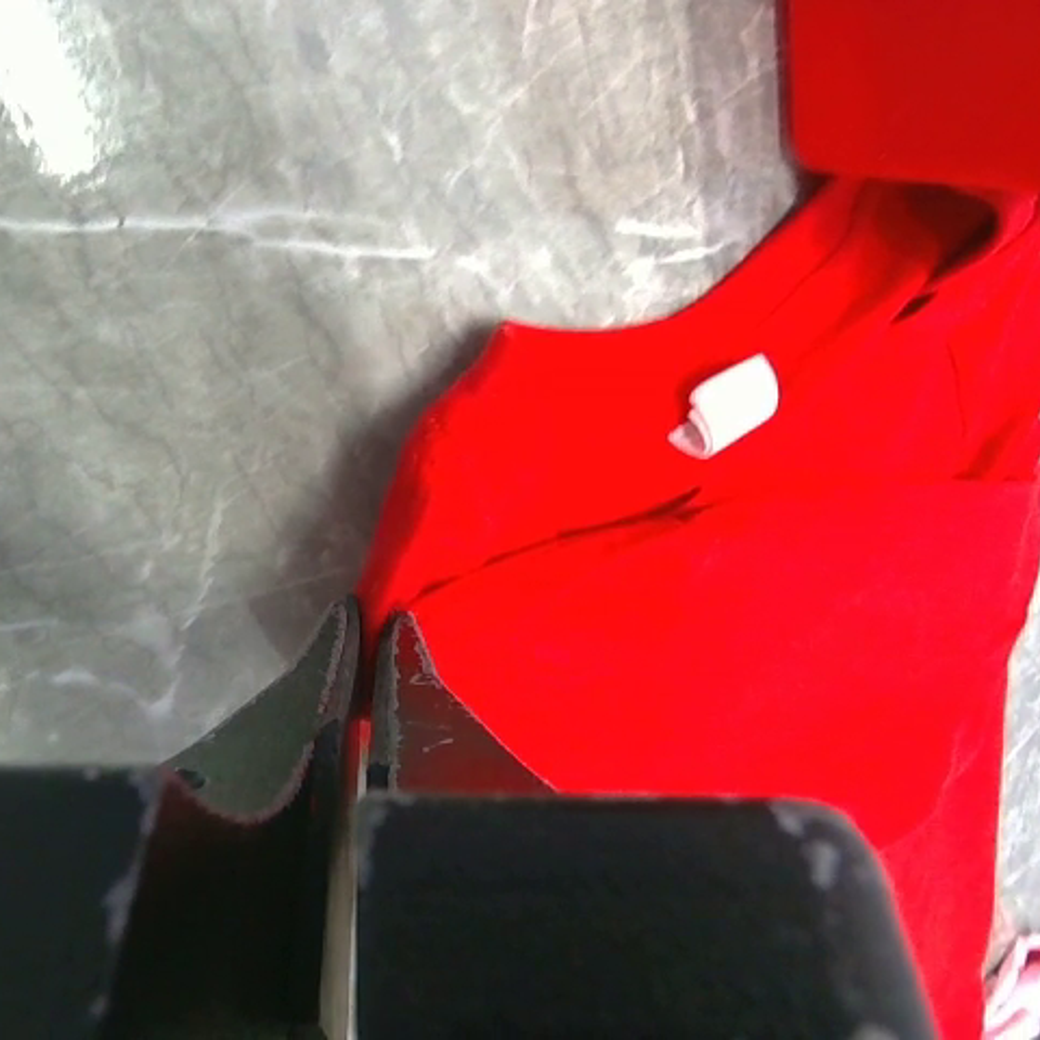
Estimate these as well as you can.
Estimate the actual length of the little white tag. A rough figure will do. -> approximately 3 centimeters
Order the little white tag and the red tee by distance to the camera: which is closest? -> the little white tag
